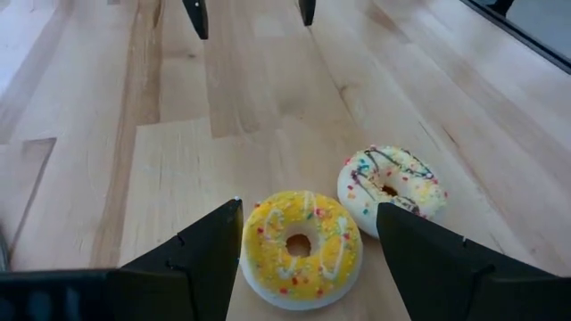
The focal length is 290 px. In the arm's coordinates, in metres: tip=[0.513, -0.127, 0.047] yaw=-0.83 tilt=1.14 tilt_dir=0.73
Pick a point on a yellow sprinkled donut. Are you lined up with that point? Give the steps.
Yellow sprinkled donut: pixel (300, 248)
Going straight down, the gripper lands at: (313, 224)
Error right in the picture ~ -0.005 m
Error up in the picture ~ -0.006 m
Picture right, in the arm's axes = (cos(yaw), sin(yaw)) = (cos(-0.83), sin(-0.83)) = (0.675, -0.738)
Picture up, in the arm's axes = (-sin(yaw), cos(yaw)) = (0.738, 0.675)
Move = error right * picture right + error up * picture up = -0.005 * (0.675, -0.738) + (-0.006) * (0.738, 0.675) = (-0.008, 0.000) m
New position = tip + move = (0.513, -0.127) + (-0.008, 0.000) = (0.505, -0.127) m
Distance to move = sqrt((-0.008)**2 + 0.000**2) = 0.008 m
Lined up (within 0.02 m)? 0.008 < 0.02, so yes
